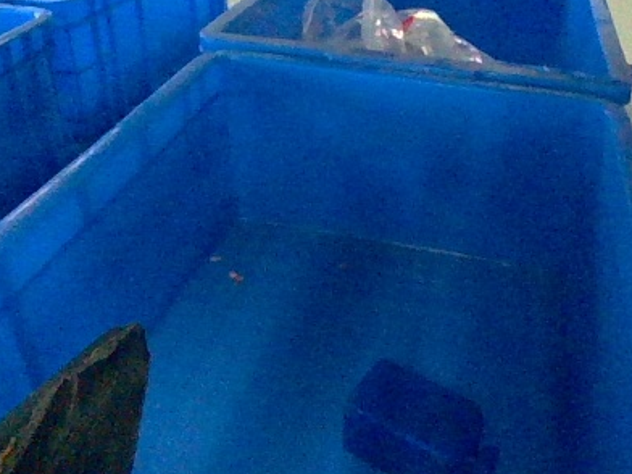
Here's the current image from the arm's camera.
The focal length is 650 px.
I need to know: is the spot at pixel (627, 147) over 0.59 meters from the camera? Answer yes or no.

No

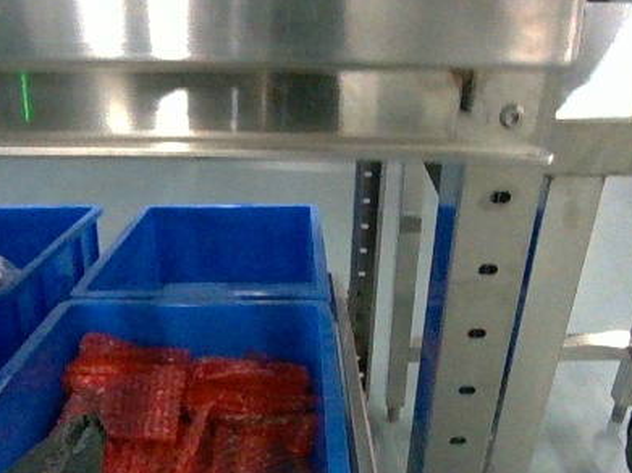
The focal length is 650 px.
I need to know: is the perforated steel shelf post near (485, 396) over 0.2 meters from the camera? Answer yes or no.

Yes

